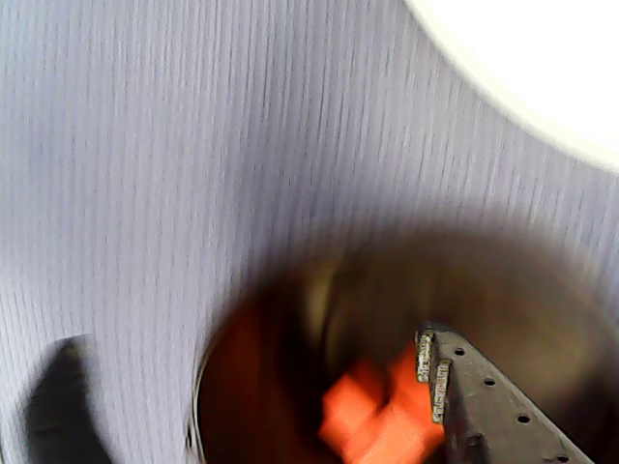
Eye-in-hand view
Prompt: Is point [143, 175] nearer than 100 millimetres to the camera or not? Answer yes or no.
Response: No

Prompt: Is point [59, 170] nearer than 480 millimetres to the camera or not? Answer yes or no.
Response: Yes

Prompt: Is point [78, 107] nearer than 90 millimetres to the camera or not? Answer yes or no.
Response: No

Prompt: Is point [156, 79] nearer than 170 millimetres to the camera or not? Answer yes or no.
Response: No

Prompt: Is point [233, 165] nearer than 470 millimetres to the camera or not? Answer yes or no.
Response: Yes

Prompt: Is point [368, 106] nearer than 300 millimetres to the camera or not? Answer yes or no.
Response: Yes

